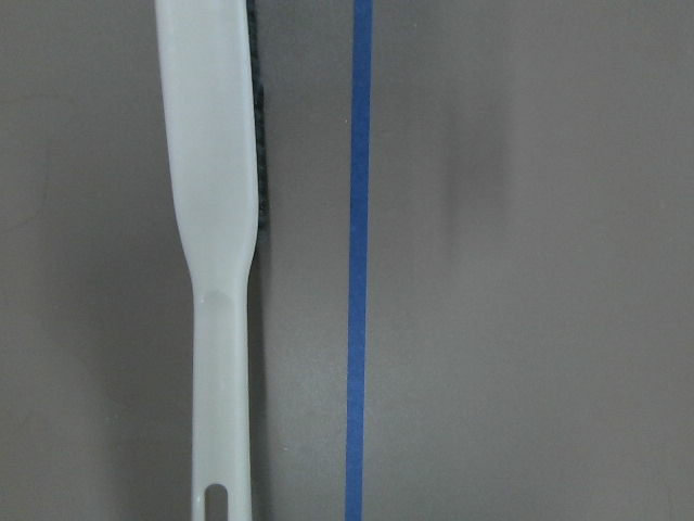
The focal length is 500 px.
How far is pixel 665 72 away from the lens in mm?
276

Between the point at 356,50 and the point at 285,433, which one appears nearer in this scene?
the point at 356,50

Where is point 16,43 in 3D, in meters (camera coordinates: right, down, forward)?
(-0.174, -0.113, 0.262)

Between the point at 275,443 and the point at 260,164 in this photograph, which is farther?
the point at 275,443

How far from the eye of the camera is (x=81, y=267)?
278 mm

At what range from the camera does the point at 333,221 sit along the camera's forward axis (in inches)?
11.01

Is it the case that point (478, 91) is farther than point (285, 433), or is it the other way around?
point (285, 433)

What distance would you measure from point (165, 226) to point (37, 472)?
0.543 ft

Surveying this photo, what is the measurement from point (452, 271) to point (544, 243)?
0.180 feet

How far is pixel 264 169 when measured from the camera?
10.81 inches

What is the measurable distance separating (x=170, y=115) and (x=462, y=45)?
0.158 m

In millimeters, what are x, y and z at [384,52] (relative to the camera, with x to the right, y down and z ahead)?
(19, -111, 269)

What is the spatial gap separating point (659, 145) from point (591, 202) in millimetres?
49

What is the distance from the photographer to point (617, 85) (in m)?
0.276

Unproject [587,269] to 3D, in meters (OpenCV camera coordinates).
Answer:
(0.137, 0.006, 0.289)

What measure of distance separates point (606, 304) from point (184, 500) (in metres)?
0.274

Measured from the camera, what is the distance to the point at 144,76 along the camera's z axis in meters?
0.266

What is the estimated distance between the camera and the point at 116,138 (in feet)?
0.885

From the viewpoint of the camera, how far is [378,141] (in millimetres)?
275

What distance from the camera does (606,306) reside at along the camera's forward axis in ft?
0.958

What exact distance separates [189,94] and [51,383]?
0.187 metres
